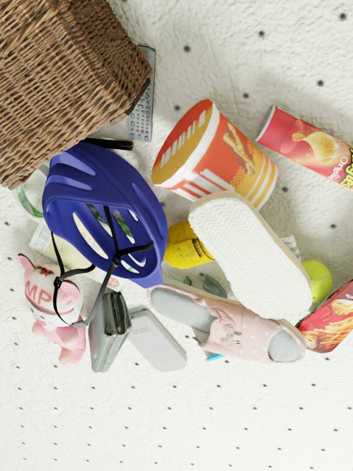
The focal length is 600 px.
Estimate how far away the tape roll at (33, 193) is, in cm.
89.4
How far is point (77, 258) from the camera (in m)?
0.948
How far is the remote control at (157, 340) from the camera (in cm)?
110.8
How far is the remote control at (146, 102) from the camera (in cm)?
77.4
